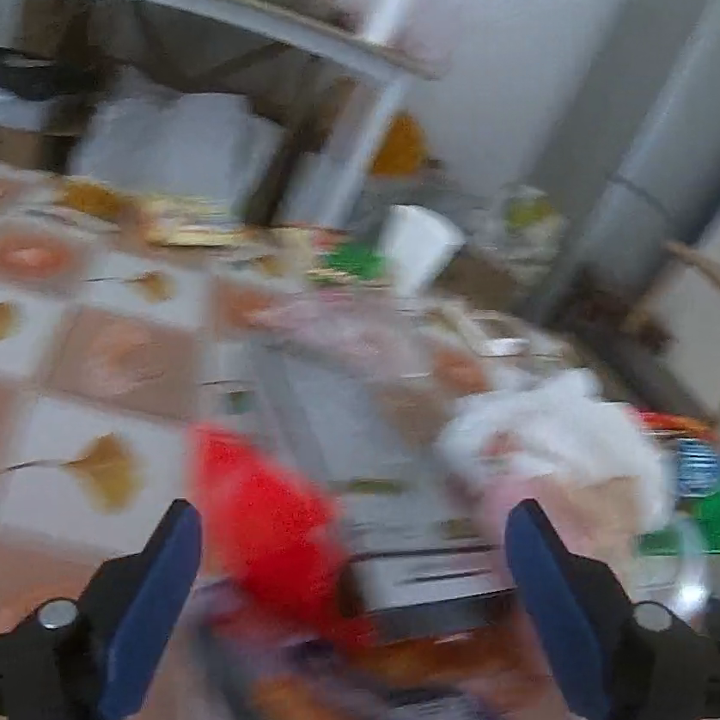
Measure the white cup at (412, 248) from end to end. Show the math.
Actual span ≈ 7.7 cm
Endpoints: (383, 227), (441, 270)
Span in the image = sqrt((441 - 383)^2 + (270 - 227)^2) = 72 px
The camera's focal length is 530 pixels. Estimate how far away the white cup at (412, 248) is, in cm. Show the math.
Distance from the camera = focal length * actual span / span in the image = 530 * 7.7 / 72 = 56.7 cm
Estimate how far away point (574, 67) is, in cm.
182.9
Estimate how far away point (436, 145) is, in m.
2.037
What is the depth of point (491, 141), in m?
2.034
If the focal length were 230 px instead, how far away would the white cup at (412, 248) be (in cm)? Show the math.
Distance from the camera = focal length * actual span / span in the image = 230 * 7.7 / 72 = 24.6 cm
